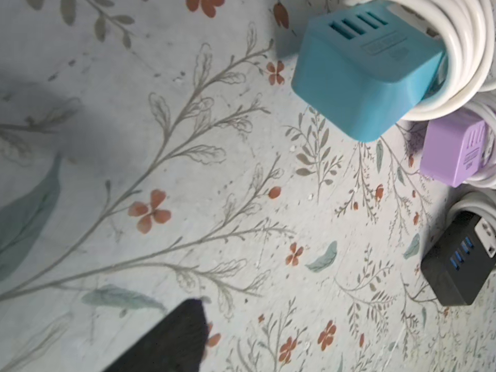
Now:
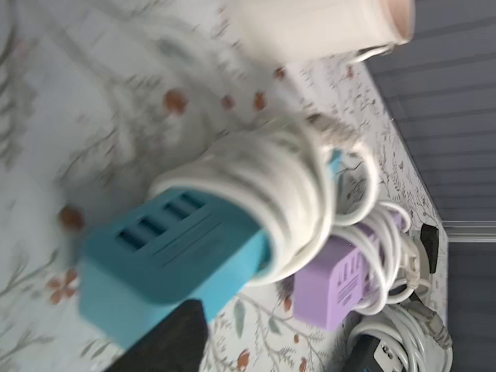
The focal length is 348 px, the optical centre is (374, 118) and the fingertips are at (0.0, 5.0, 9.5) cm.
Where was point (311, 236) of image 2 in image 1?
[469, 80]
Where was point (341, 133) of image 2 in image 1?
out of view
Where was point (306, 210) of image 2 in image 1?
[474, 48]
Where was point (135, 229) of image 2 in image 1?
[342, 25]
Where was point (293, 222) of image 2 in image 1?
[467, 54]
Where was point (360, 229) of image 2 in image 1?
[487, 106]
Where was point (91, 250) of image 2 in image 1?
[313, 31]
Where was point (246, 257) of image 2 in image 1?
[418, 80]
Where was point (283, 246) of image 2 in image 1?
[458, 75]
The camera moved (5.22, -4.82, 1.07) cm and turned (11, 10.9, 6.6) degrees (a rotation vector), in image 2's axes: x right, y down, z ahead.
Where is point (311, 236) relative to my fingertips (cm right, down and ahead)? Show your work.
In image 1: (469, 80)
Lens distortion: small, but non-square pixels can throw off triangulation
Depth ≈ 19.7 cm
Right of the camera ≈ -3.6 cm
Down from the camera ≈ 6.3 cm
From the fingertips = (right, down, depth) - fingertips = (-3.6, 6.3, 19.7) - (0.0, 5.0, 9.5) = (-3.6, 1.3, 10.2) cm
Between the fingers? no
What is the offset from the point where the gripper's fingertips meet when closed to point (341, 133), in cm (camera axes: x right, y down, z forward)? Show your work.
In image 1: out of view, so can't triangulate
Depth ≈ 21.6 cm
Right of the camera = (x - centre x) × depth / focal length = (341 - 374) × 21.6 / 348 = -2.0 cm
Down from the camera = (y - centre y) × depth / focal length = (133 - 118) × 21.6 / 348 = 0.9 cm
From the fingertips = (right, down, depth) - fingertips = (-2.0, 0.9, 21.6) - (0.0, 5.0, 9.5) = (-2.0, -4.1, 12.1) cm
Between the fingers? no
